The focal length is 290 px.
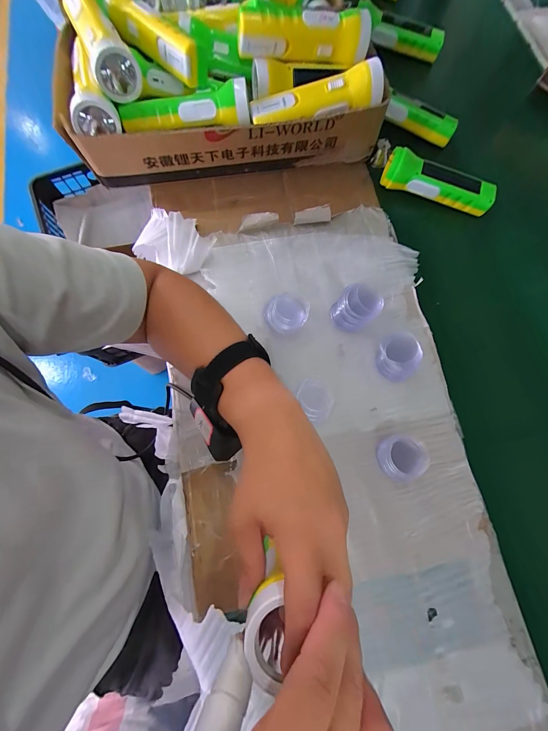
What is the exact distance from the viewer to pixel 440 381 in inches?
14.62

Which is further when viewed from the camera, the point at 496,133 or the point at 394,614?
the point at 496,133

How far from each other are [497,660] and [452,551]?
10.5cm

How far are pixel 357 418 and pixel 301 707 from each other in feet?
0.865

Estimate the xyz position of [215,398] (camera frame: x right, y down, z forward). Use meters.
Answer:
(-0.050, 0.029, 0.246)

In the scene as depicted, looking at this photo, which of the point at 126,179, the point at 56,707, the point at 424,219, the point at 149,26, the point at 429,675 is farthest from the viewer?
the point at 424,219

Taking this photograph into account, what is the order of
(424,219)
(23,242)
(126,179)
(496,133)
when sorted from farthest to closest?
(496,133), (424,219), (126,179), (23,242)

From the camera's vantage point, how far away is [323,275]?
1.334 feet

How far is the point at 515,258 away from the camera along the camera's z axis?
52.5 cm

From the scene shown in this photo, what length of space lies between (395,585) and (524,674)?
0.145 m

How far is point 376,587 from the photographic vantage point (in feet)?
1.023

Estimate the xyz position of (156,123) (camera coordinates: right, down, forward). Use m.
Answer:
(-0.147, -0.302, 0.365)

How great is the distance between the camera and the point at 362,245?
1.374 ft

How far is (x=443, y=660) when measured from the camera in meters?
0.295

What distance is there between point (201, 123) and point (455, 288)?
522 mm

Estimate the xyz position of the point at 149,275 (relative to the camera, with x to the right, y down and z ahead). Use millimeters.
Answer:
(-130, -94, 303)

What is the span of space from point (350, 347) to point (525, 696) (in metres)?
0.397

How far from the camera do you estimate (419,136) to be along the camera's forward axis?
1.499 feet

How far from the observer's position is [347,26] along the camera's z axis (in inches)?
13.88

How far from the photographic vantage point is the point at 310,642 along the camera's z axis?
13.4 centimetres

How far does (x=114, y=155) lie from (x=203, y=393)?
0.325 m

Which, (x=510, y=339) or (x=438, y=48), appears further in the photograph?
(x=510, y=339)
